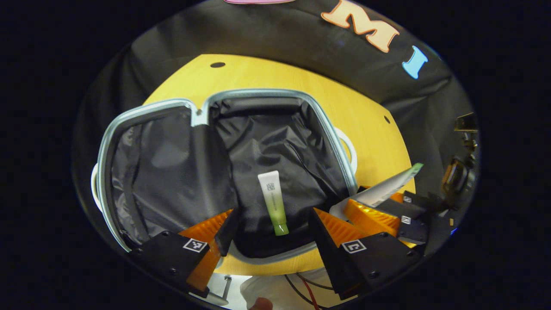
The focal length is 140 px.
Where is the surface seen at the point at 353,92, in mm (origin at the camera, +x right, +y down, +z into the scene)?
(394, -371, 540)

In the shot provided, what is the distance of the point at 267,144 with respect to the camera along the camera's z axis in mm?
261

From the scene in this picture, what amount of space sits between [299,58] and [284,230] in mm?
642

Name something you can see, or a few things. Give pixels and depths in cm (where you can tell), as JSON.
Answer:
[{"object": "slim white-and-green tube", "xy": [272, 202]}, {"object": "suitcase", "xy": [331, 129], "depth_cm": 25.0}]

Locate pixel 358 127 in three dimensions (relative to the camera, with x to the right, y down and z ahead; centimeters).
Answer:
(29.5, -12.3, 41.6)

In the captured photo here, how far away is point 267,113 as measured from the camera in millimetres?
291

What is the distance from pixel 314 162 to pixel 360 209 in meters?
0.16

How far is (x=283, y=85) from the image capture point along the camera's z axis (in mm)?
385

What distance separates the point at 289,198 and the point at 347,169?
0.12 m

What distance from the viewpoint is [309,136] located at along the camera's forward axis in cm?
29.5

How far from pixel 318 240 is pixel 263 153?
0.622ft

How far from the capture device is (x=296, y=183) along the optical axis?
0.25 m

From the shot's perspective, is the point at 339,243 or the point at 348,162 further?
the point at 348,162

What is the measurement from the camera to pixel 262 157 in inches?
9.77

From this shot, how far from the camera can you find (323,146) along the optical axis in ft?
0.86

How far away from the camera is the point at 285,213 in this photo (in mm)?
224

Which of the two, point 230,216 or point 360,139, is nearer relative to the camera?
point 230,216

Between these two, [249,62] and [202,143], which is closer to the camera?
[202,143]
